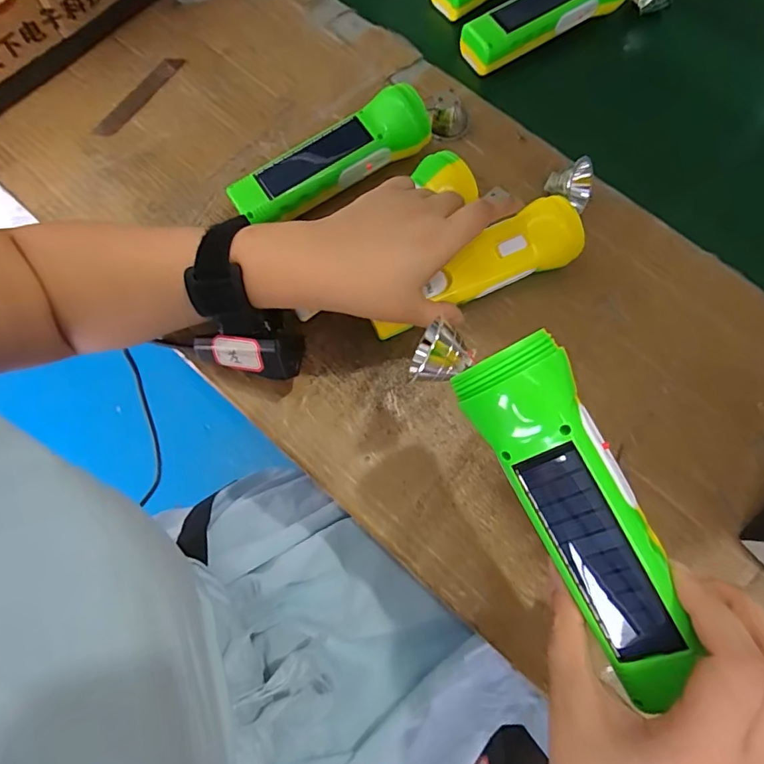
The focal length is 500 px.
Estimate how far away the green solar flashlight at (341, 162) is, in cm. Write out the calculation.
Endpoints: (239, 214), (422, 99)
Physical size ~ 17.1 cm
Size in the image = sqrt((422 - 239)**2 + (214 - 99)**2) = 216 px
Depth = focal length * physical size / size in the image = 500 * 17.1 / 216 = 39.6 cm
